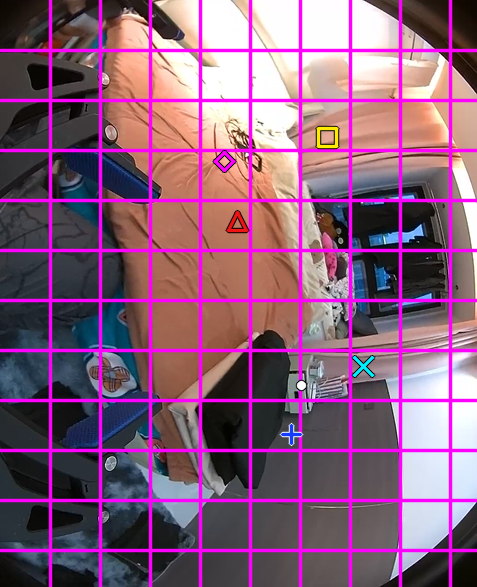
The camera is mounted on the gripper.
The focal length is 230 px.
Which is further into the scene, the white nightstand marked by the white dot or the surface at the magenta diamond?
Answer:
the white nightstand marked by the white dot
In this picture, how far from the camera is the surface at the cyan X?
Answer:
~1.63 m
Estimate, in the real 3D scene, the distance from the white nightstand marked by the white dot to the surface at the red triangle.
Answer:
~1.33 m
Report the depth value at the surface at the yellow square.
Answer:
~1.45 m
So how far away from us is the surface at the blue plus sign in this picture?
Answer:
~1.44 m
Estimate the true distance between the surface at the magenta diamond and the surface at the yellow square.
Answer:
~1.37 m
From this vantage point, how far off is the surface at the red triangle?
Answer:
~0.80 m
